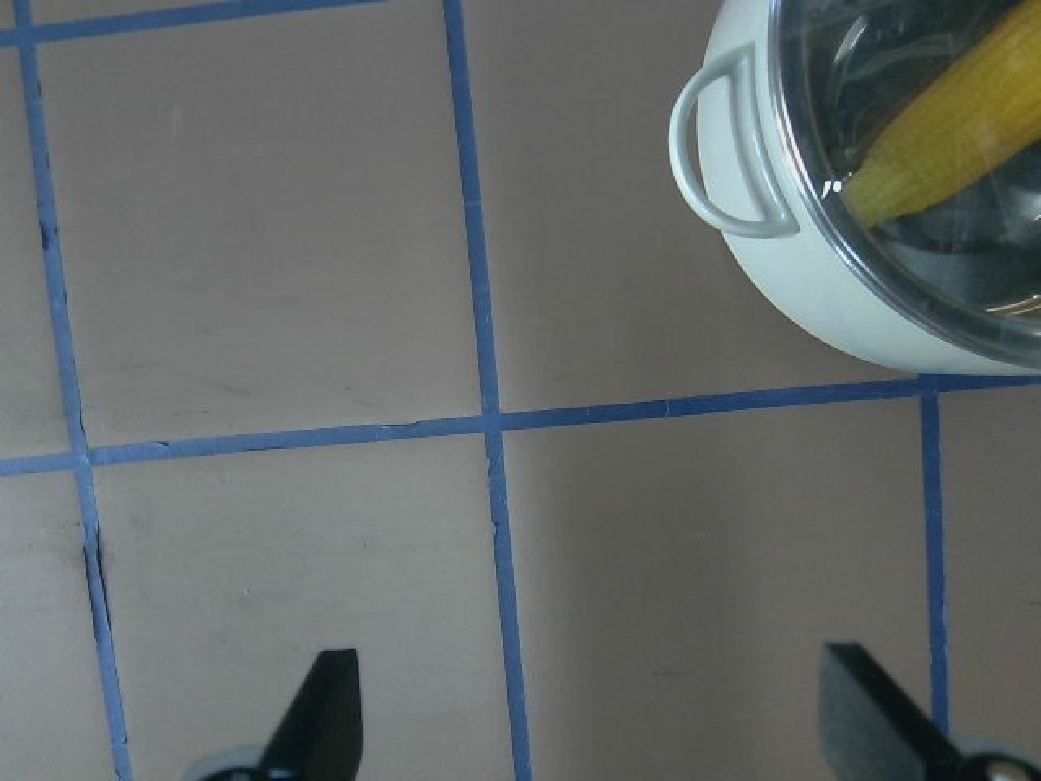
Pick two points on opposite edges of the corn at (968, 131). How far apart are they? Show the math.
True size: about 4.5 cm
Edges: (929, 88), (998, 163)
Size in the image = sqrt((998 - 929)^2 + (163 - 88)^2) = 102 px
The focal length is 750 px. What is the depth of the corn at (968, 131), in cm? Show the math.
Depth = focal length * true size / size in the image = 750 * 4.5 / 102 = 33.1 cm
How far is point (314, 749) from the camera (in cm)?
11.6
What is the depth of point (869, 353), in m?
0.341
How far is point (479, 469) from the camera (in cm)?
42.3
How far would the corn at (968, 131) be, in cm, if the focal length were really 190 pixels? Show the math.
Depth = focal length * true size / size in the image = 190 * 4.5 / 102 = 8.4 cm
